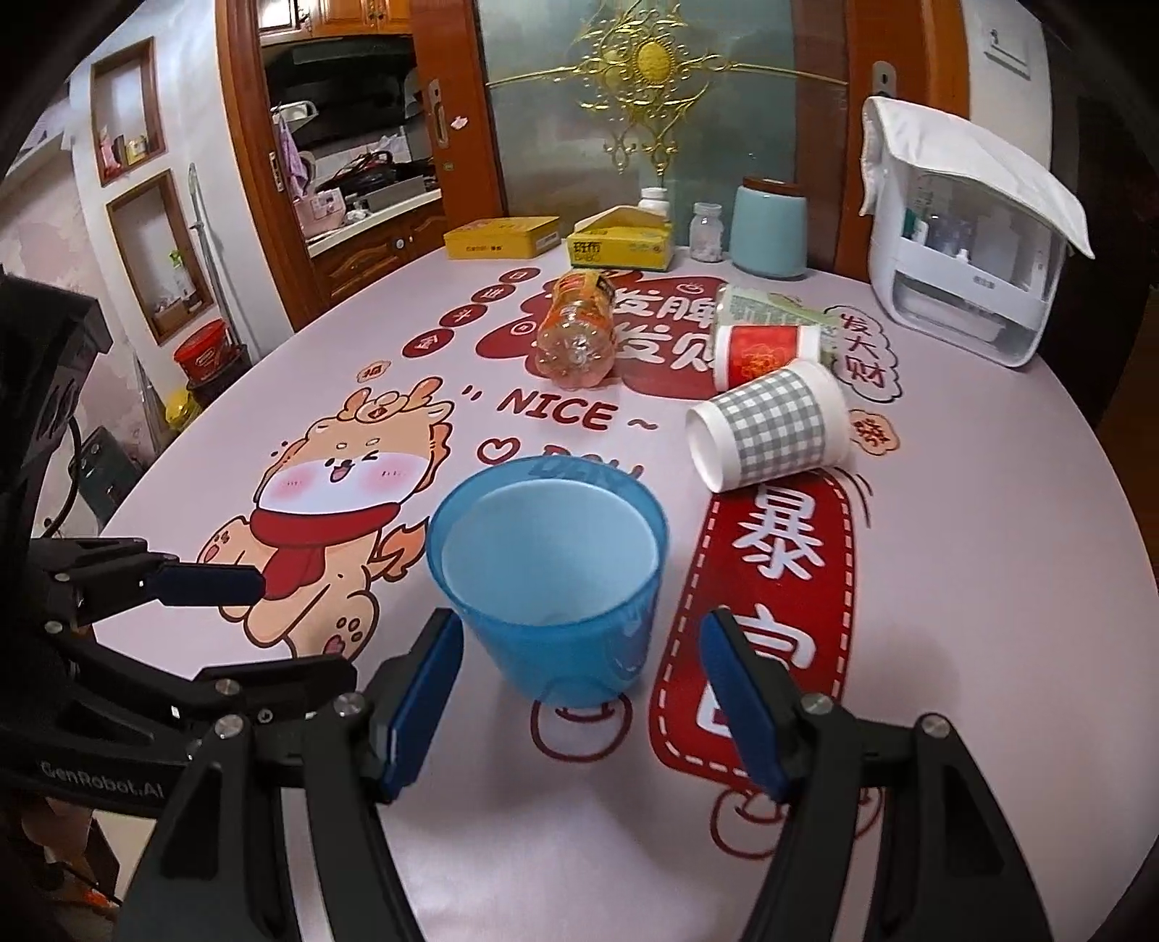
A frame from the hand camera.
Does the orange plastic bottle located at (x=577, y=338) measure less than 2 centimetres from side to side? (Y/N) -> N.
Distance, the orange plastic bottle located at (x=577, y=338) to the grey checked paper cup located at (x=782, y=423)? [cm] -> About 16.4 centimetres.
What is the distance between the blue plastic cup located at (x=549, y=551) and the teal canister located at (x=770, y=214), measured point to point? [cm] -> About 55.0 centimetres.
